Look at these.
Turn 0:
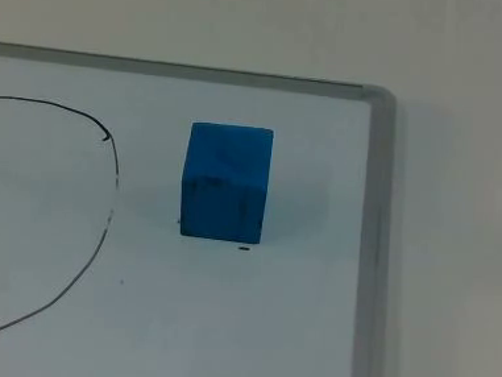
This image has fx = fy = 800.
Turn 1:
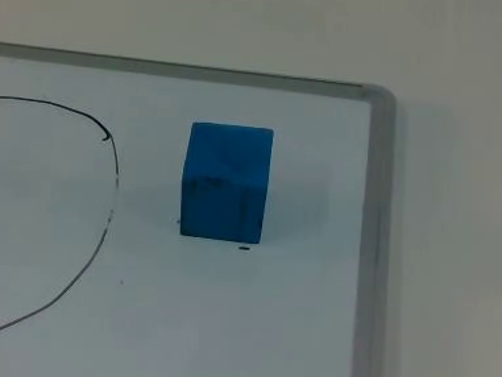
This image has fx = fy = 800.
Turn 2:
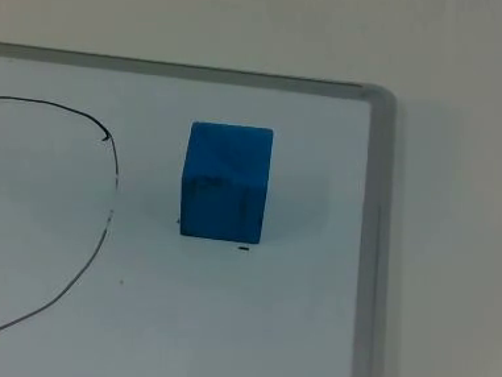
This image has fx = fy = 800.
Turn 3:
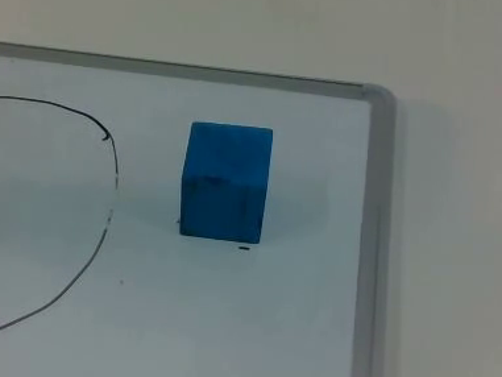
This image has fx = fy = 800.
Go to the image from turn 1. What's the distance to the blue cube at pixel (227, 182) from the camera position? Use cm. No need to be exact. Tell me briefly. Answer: Looks like 45 cm.
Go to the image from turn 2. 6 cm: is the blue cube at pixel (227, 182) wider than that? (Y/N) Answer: N
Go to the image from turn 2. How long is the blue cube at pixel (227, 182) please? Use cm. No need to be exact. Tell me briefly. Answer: Maybe 7 cm.
